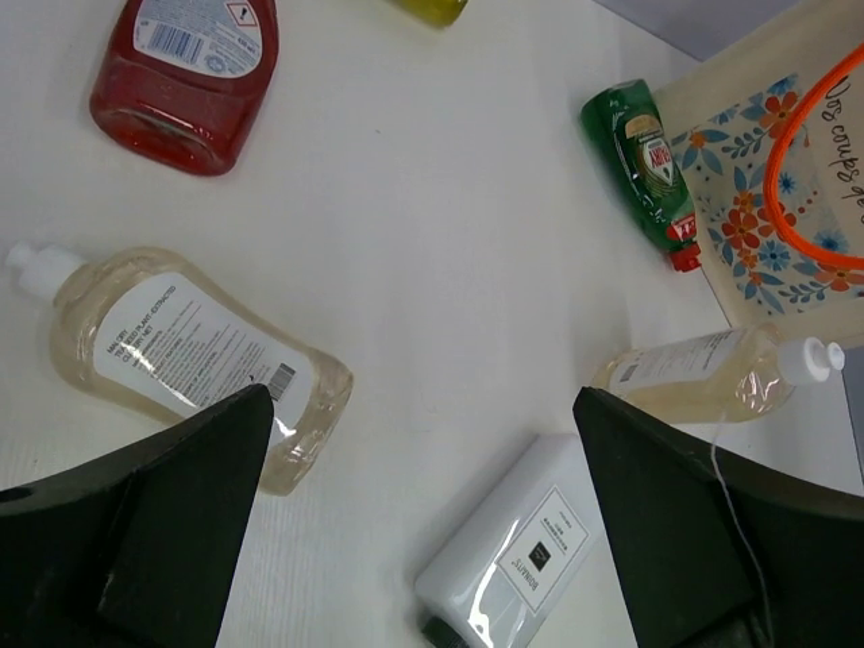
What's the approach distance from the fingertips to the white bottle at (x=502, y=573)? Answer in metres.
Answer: 0.020 meters
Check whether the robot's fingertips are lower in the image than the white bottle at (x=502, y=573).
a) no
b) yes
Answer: a
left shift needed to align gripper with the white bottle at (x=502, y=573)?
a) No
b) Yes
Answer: a
